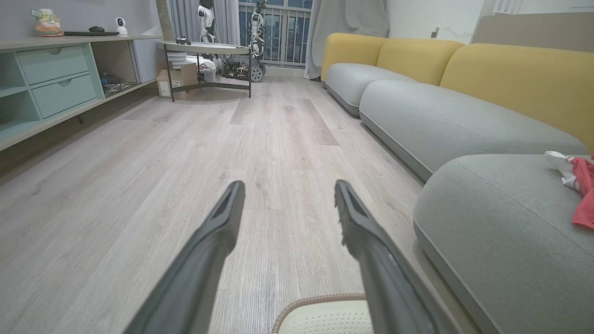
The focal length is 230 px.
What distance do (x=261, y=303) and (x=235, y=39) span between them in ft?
11.578

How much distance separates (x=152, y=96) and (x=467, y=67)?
8.283 ft

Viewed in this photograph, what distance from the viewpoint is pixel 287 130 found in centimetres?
158.5

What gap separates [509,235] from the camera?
0.419 meters

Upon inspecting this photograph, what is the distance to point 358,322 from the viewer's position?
1.466 ft

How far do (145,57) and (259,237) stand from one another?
178.3 centimetres

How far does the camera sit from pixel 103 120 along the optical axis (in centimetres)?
149.3

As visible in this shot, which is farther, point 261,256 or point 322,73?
point 322,73

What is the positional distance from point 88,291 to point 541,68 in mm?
1964

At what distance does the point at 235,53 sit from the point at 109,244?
5.820ft

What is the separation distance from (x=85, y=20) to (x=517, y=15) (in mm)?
2981

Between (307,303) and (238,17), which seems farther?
(238,17)

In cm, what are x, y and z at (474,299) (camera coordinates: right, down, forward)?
(39.2, 30.6, 47.0)

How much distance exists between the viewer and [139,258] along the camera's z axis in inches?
25.03

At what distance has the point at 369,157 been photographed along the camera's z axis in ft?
4.257

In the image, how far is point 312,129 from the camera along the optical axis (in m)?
1.620

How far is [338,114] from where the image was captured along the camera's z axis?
1.997 m

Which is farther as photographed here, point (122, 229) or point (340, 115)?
point (340, 115)

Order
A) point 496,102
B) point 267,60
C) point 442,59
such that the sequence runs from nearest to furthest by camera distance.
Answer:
point 496,102, point 442,59, point 267,60

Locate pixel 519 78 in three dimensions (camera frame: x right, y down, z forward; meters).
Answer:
(1.198, -0.431, 1.147)

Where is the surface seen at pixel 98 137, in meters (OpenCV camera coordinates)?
(-1.134, -0.128, 1.273)

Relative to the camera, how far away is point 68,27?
1393 millimetres

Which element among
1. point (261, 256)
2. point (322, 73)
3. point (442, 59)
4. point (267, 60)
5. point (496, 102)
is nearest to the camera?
point (261, 256)
